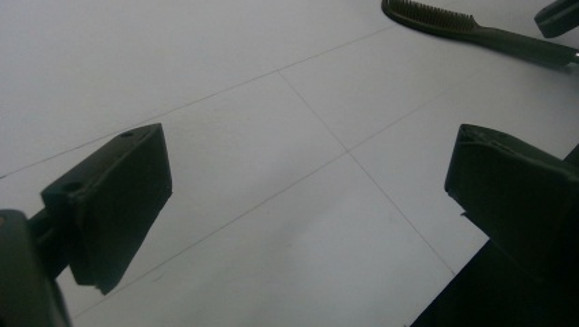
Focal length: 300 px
Quick one: depth of the brush at (471, 26) in m? A rough figure will do. Number only.
Answer: 0.31
Checking: how far is the brush at (471, 26) from the point at (261, 156) in m? A rough figure will do. Number only.
Answer: 0.28
What distance is the point at (148, 53) from the camera at in m? A rough figure will do. Number only.
Answer: 0.23
Determine whether the point at (269, 199) is positioned at a distance of less than 0.5 meters from the camera. (Y/N)
Answer: Y.
Could you work out the distance between the point at (171, 301) and the point at (25, 188) in m? A rough figure will do. Number only.
Answer: 0.11
Using depth, how far is the point at (148, 53) from the point at (361, 282) in m? A rough figure will do. Number only.
Answer: 0.23
